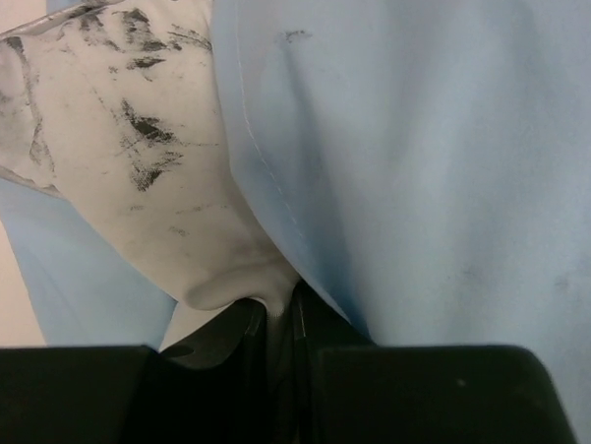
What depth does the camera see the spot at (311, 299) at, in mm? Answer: Approx. 108 mm.
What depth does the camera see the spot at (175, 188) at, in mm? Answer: Approx. 120 mm.
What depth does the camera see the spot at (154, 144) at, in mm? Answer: Approx. 117 mm.
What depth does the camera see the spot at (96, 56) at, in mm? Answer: Approx. 116 mm.
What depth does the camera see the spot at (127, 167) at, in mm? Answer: Approx. 118 mm.
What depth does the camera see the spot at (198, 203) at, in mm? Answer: Approx. 121 mm.
